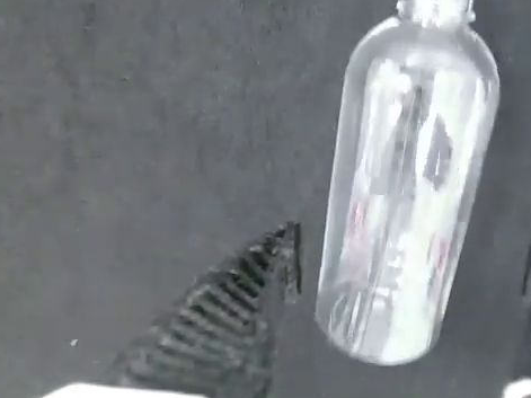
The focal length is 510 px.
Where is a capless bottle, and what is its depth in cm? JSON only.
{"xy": [412, 156], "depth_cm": 13.8}
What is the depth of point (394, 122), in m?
0.137
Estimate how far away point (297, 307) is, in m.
0.200
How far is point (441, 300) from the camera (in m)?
0.160
